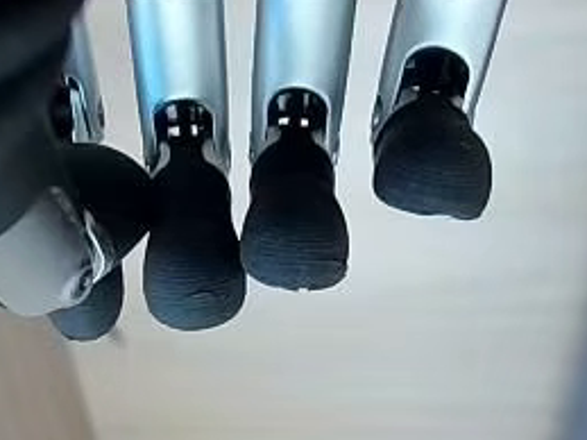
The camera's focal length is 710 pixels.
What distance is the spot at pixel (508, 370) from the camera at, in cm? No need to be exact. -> Close to 44 cm.
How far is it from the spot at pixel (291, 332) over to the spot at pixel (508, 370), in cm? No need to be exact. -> 12 cm
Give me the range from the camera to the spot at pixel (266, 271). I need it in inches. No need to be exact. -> 4 in or so.
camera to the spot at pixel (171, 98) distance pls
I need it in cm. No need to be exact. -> It's about 13 cm away.
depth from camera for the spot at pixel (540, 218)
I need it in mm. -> It's roughly 376 mm from the lens.
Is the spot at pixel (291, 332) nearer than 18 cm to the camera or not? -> No
